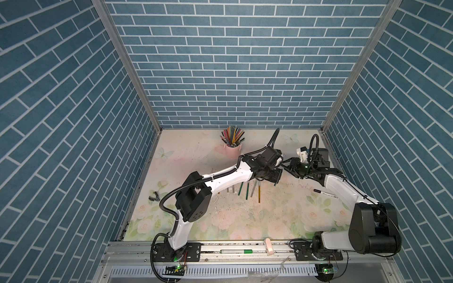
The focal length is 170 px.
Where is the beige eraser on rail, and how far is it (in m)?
(270, 251), 0.737 m
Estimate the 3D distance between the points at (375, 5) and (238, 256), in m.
1.22
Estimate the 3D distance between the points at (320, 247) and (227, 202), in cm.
44.4
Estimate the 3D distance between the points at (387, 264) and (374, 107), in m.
0.69
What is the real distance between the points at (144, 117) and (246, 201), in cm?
80.6
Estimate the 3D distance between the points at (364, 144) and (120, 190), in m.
1.25
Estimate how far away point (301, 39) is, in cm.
82.3
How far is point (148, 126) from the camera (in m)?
1.15
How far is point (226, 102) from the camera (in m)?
1.10
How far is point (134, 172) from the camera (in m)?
0.97
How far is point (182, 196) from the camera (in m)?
0.53
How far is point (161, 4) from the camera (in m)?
0.72
